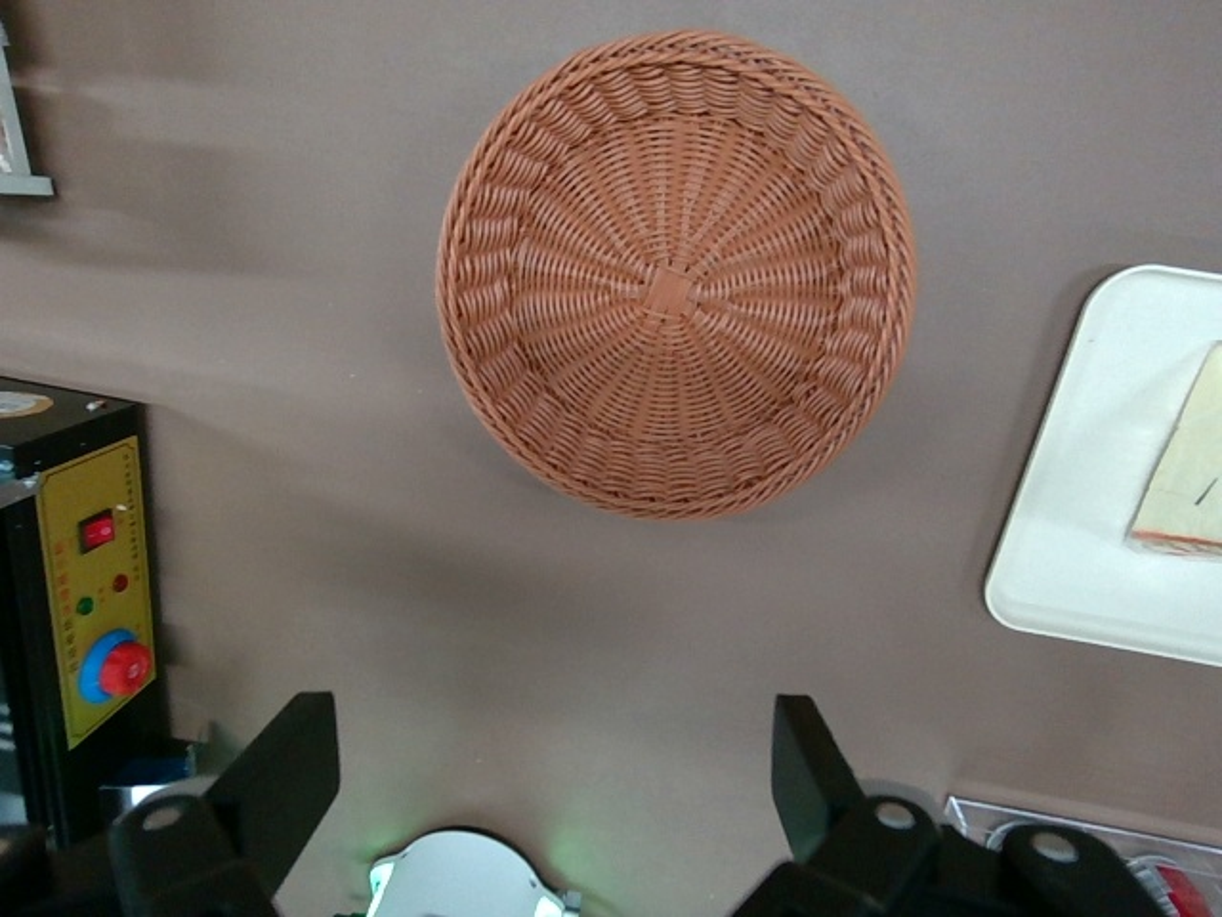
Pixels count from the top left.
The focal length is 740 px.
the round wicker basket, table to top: 0.06 meters.
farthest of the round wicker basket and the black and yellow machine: The black and yellow machine.
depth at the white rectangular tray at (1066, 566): 0.54 meters.
